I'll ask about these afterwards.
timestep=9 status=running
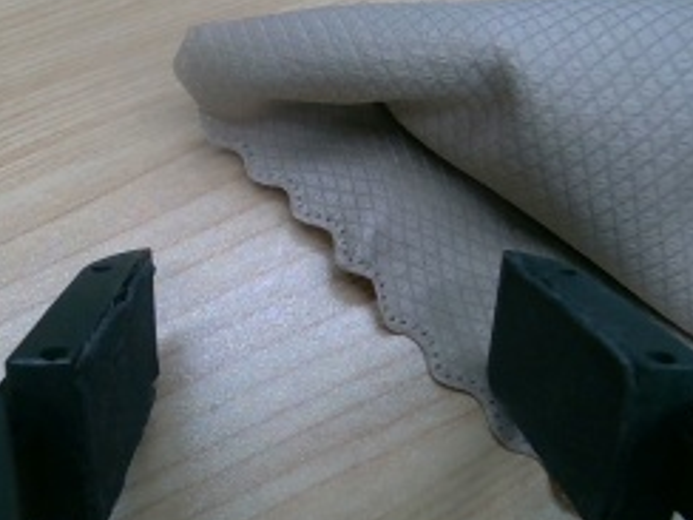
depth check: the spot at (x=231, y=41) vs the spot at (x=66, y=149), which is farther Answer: spot at (x=66, y=149)
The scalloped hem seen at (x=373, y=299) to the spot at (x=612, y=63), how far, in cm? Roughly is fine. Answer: 5
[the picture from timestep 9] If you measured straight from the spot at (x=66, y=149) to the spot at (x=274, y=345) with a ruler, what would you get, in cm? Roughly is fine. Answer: 6
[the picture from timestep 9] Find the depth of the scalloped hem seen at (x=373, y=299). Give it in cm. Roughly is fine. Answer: 11
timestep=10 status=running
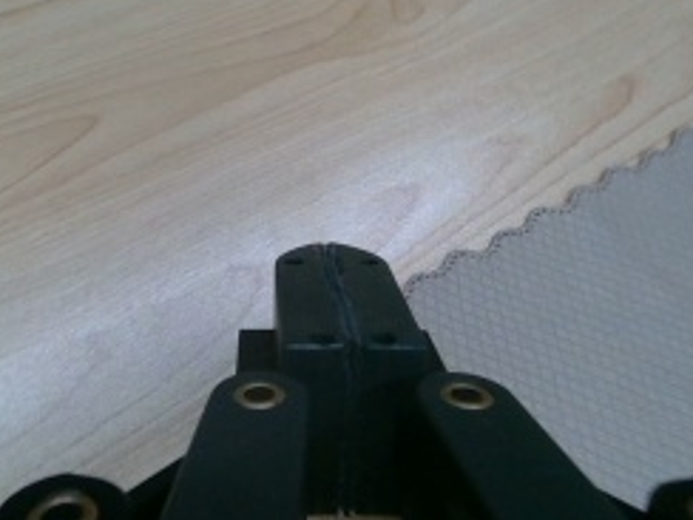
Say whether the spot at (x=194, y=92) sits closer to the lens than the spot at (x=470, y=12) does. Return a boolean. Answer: True
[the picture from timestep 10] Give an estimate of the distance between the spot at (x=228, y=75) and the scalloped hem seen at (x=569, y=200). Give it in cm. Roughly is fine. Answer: 10
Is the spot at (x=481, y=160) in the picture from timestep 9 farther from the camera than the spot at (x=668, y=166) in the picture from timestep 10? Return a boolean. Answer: False
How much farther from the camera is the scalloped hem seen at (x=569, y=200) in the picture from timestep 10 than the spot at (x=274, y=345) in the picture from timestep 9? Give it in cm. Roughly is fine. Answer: 7
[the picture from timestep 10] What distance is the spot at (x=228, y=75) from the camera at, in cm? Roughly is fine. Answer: 18
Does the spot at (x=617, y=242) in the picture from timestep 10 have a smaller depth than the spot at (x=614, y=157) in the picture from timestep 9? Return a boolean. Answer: False
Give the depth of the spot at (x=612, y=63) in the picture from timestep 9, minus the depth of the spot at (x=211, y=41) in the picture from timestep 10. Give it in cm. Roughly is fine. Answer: -9
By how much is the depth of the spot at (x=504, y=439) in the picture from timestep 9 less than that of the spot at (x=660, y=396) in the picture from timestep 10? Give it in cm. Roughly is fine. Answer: 6
